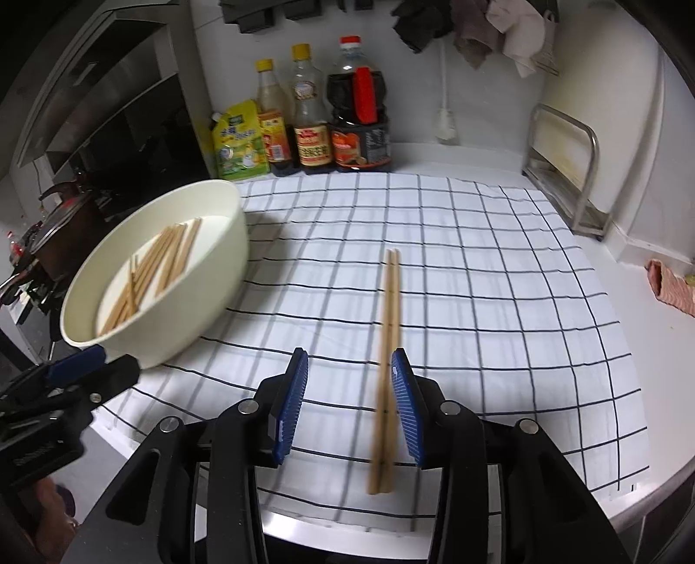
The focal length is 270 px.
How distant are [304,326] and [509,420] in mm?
190

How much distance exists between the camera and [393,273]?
0.268 meters

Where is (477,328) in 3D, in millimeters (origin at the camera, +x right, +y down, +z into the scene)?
(113, 28, 216)

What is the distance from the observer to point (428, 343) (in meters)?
0.213

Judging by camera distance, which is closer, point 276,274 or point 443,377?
point 443,377

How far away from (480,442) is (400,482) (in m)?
0.116

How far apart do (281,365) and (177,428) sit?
0.499ft

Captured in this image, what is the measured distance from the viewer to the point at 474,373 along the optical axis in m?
0.188

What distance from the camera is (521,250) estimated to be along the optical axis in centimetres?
26.7

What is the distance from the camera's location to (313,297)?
0.850 feet

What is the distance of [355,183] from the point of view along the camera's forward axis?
383 mm

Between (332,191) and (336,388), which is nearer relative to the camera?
(336,388)

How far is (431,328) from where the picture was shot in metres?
0.222

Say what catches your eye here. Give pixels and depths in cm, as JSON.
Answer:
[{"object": "bowl", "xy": [226, 255], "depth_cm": 22.4}]

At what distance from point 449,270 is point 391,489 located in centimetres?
21.2

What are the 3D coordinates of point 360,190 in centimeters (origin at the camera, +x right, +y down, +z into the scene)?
(1.7, -15.9, 37.8)

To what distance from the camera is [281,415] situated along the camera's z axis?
7.4 cm

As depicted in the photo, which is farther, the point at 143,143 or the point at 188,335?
the point at 143,143
